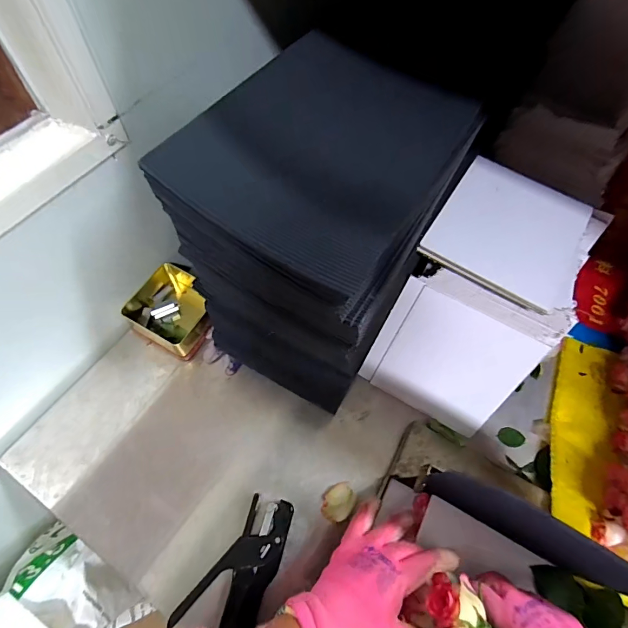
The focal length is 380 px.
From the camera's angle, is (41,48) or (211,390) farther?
(211,390)

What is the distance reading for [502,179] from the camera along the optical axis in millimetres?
498

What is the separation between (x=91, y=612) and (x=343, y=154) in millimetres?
721

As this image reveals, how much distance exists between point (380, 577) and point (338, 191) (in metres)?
0.34

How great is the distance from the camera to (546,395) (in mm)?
580

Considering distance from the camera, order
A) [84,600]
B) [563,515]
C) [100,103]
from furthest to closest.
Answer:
[84,600], [563,515], [100,103]

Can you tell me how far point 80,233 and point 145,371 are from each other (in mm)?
223

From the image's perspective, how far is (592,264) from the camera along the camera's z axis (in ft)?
2.33

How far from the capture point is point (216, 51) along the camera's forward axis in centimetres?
45.8

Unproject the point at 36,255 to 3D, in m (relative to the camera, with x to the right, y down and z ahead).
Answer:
(-0.297, -0.062, 0.407)

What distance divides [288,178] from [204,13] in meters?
0.25

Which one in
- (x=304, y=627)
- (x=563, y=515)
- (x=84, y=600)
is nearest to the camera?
(x=304, y=627)

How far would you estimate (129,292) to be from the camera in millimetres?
559

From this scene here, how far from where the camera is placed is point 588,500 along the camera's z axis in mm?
487

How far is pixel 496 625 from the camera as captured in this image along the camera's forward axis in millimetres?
334

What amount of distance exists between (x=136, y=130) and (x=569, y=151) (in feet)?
1.96

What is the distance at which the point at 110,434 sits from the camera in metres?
0.51

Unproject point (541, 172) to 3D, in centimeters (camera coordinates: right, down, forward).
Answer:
(34.8, -21.7, 58.2)

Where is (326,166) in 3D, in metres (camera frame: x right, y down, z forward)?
(0.011, -0.131, 0.339)

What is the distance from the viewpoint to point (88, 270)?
478 mm

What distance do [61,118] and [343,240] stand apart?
11.50 inches

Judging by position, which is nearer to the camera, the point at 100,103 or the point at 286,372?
the point at 100,103

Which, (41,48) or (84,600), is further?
(84,600)
